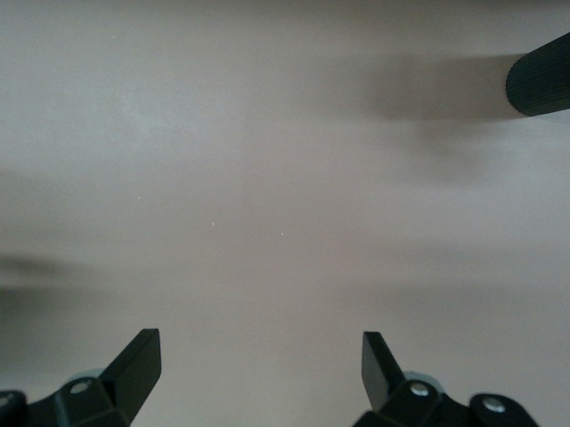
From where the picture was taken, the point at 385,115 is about 54.1 cm away.
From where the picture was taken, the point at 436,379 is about 60.3 cm away.
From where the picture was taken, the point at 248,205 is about 56.8 cm away.
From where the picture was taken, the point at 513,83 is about 50.7 cm away.
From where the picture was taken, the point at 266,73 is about 53.7 cm away.
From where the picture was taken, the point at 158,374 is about 15.3 cm away.
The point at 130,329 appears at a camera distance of 60.6 cm.
